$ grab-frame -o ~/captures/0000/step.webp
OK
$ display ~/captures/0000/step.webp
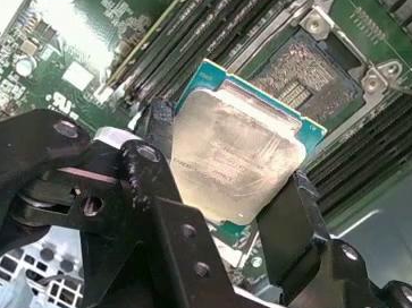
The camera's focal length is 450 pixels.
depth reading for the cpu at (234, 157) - 0.14 m.
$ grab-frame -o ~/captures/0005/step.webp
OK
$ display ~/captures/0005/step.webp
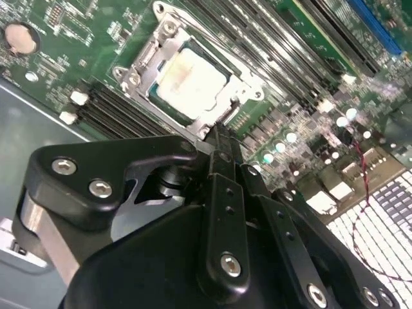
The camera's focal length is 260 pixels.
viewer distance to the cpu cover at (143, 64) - 0.19 m.
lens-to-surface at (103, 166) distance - 0.08 m.
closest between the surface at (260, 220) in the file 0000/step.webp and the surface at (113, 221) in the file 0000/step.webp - The surface at (113, 221) in the file 0000/step.webp.
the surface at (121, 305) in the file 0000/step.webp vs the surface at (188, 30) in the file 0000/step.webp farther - The surface at (188, 30) in the file 0000/step.webp.
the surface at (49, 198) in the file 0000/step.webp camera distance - 0.10 m.
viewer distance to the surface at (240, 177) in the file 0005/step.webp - 0.12 m.
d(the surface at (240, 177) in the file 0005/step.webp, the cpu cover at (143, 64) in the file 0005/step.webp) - 0.12 m.
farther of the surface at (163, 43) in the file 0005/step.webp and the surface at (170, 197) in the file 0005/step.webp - The surface at (163, 43) in the file 0005/step.webp.
